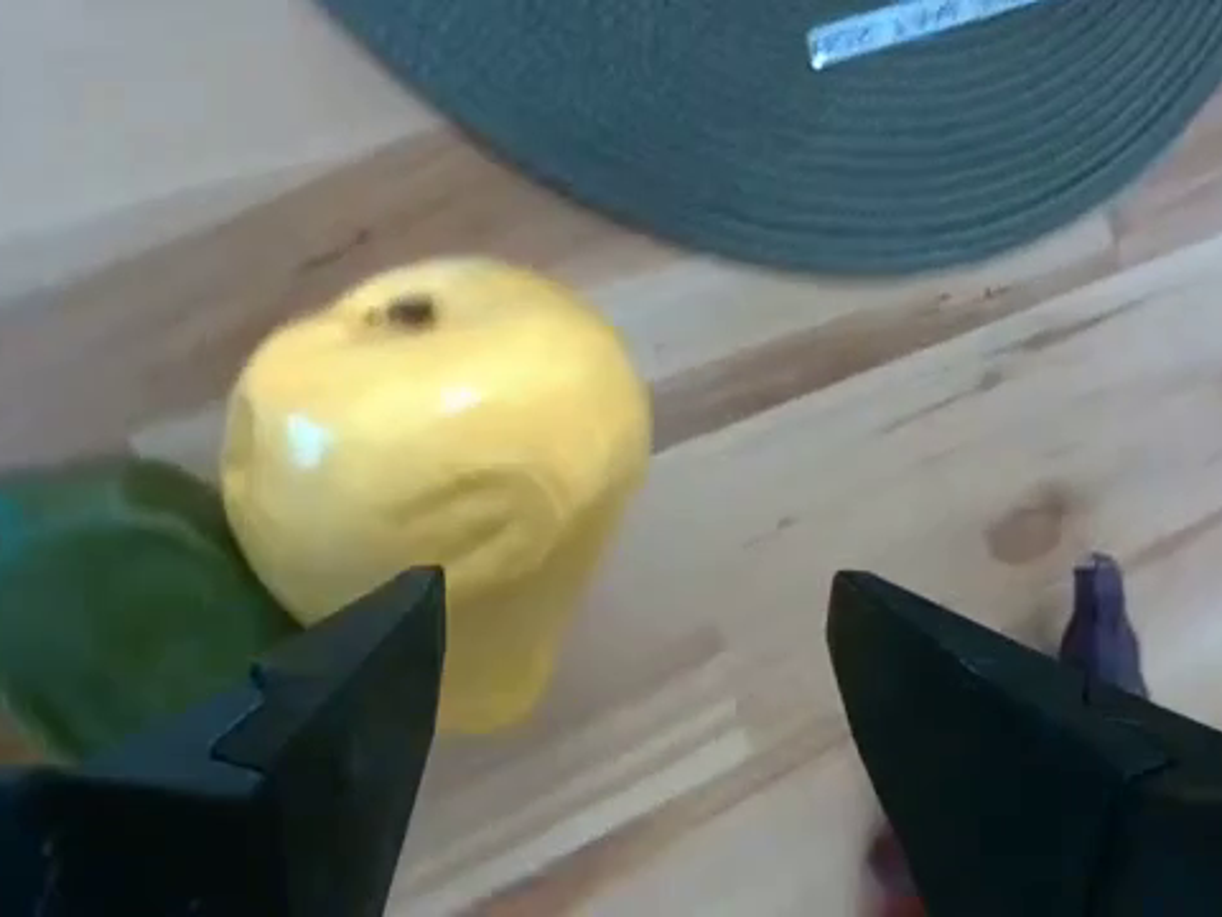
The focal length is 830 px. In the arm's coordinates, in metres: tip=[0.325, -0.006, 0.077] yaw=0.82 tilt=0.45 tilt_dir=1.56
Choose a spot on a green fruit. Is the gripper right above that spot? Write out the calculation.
Green fruit: at (90, 604)
Going straight down, the gripper lands at: (565, 565)
Offset right in the image ≈ -0.077 m
Offset up in the image ≈ -0.005 m
Image right, in the arm's axes = (cos(yaw), sin(yaw)) = (cos(0.82), sin(0.82)) = (0.682, 0.731)
Image up, in the arm's axes = (-sin(yaw), cos(yaw)) = (-0.731, 0.682)
Move = offset right × image right + offset up × image up = -0.077 × (0.682, 0.731) + (-0.005) × (-0.731, 0.682) = (-0.049, -0.060) m
Target = tip + move = (0.325, -0.006) + (-0.049, -0.060) = (0.276, -0.066) m
Length of the move = √((-0.049)² + (-0.060)²) = 0.077 m
Lined up (within 0.02 m)? 0.077 ≥ 0.02, so no
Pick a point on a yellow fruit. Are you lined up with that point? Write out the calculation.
Yellow fruit: at (436, 477)
Going straight down, the gripper lands at: (565, 565)
Offset right in the image ≈ -0.023 m
Offset up in the image ≈ 0.016 m
Image right, in the arm's axes = (cos(yaw), sin(yaw)) = (cos(0.82), sin(0.82)) = (0.682, 0.731)
Image up, in the arm's axes = (-sin(yaw), cos(yaw)) = (-0.731, 0.682)
Move = offset right × image right + offset up × image up = -0.023 × (0.682, 0.731) + 0.016 × (-0.731, 0.682) = (-0.027, -0.006) m
Target = tip + move = (0.325, -0.006) + (-0.027, -0.006) = (0.298, -0.012) m
Length of the move = √((-0.027)² + (-0.006)²) = 0.028 m
Lined up (within 0.02 m)? 0.028 ≥ 0.02, so no
